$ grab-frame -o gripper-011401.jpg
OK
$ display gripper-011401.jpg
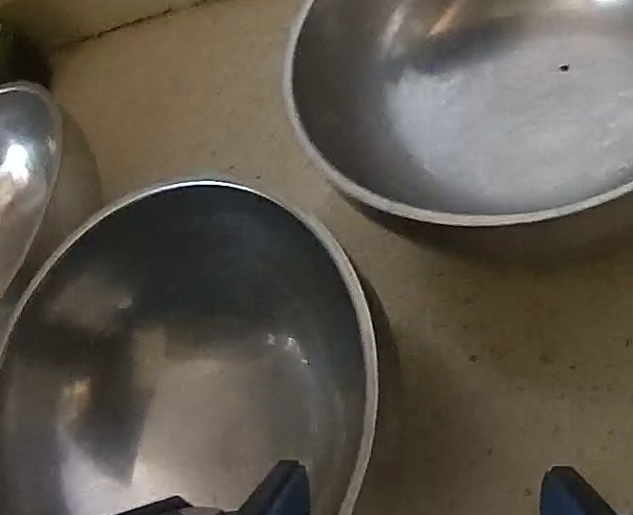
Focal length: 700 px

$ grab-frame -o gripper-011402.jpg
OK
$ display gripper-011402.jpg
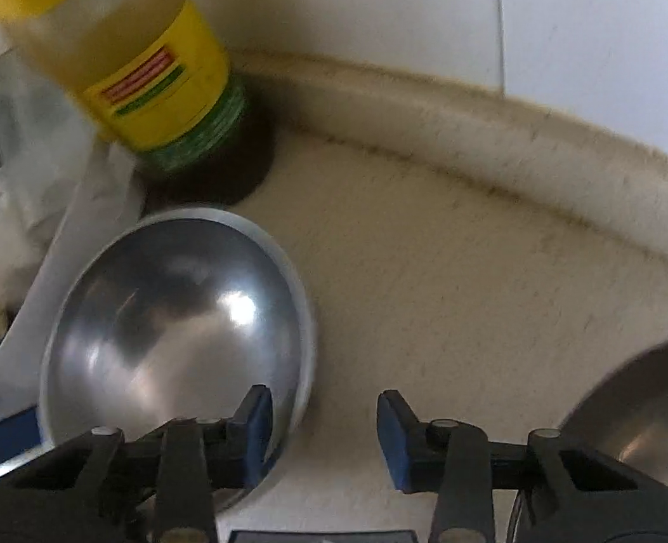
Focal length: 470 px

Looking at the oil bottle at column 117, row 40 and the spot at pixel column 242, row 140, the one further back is the spot at pixel column 242, row 140.
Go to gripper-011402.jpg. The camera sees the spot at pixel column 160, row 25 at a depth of 15.0cm.
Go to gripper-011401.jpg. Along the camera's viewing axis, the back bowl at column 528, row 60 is 17.9cm out.
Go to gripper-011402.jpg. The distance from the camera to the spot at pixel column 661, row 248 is 16.1cm.
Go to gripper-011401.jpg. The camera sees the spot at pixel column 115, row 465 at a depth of 17.3cm.
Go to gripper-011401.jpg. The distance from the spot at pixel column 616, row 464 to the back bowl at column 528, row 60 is 10.6cm.
